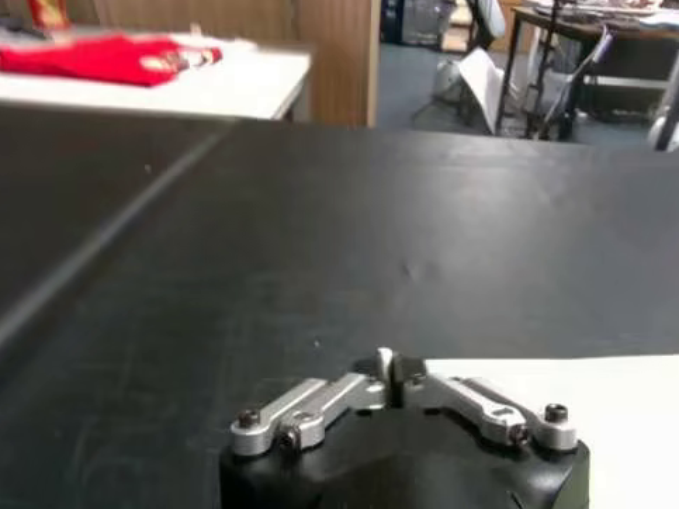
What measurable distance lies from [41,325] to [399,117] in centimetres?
324.8

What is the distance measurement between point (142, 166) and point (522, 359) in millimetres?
356

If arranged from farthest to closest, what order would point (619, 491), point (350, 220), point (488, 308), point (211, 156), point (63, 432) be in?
1. point (211, 156)
2. point (350, 220)
3. point (488, 308)
4. point (63, 432)
5. point (619, 491)

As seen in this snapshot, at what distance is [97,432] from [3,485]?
0.032 meters

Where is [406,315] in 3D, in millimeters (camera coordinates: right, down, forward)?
(39, 35, 260)

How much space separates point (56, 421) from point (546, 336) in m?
0.237

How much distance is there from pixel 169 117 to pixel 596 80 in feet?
12.503

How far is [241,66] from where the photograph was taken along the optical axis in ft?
2.581

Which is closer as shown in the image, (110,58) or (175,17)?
(110,58)

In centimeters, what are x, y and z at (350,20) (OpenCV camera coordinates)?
(2.4, -46.6, 91.9)

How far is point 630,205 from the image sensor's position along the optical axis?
0.382m

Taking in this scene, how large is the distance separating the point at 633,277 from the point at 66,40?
3.469 ft

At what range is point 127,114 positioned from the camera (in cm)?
54.4

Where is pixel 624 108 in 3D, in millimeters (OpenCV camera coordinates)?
(2235, -1137, 3441)

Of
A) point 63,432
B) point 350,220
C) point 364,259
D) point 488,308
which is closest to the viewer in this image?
point 63,432

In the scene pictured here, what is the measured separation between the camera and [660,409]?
0.199m

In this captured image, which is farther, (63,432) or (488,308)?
(488,308)

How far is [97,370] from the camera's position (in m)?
0.223

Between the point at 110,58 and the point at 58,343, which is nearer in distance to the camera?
the point at 58,343

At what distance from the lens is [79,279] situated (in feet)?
0.925

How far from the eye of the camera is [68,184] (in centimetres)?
38.9

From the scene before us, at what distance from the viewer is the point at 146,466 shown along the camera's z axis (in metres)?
0.182

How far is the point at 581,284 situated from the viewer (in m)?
0.288
